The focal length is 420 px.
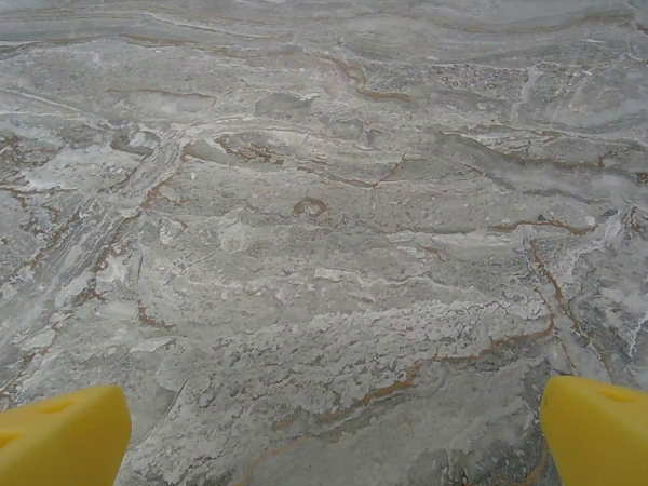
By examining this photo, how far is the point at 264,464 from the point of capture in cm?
13.2

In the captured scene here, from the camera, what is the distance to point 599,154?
0.207m

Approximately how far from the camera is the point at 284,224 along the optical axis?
0.615 ft

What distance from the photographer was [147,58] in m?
0.270

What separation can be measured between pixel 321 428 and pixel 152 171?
0.147 meters

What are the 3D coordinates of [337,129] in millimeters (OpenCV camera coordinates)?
(7, -61, 224)

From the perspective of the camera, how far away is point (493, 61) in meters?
0.258

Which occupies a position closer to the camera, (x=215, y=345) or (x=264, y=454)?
(x=264, y=454)

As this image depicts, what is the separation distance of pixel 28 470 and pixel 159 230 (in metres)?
0.131

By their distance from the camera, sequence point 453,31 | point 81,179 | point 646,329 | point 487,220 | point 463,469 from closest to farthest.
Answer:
point 463,469, point 646,329, point 487,220, point 81,179, point 453,31

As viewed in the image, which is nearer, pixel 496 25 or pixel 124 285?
pixel 124 285

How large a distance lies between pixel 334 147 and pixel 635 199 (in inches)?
5.64

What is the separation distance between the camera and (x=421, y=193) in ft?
0.641

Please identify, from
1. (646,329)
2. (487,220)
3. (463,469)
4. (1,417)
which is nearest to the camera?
(1,417)

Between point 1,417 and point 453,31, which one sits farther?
point 453,31

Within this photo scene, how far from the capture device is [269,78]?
253 mm

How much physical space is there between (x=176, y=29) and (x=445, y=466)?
0.304 meters

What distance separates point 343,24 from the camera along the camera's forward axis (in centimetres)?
28.9

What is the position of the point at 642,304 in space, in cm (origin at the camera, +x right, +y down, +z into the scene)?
(12.3, 2.4, 16.0)

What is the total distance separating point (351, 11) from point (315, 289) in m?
0.228

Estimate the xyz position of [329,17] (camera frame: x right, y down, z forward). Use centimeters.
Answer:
(0.4, -15.8, 29.4)

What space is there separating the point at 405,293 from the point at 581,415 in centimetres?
8.9

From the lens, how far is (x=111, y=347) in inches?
6.15
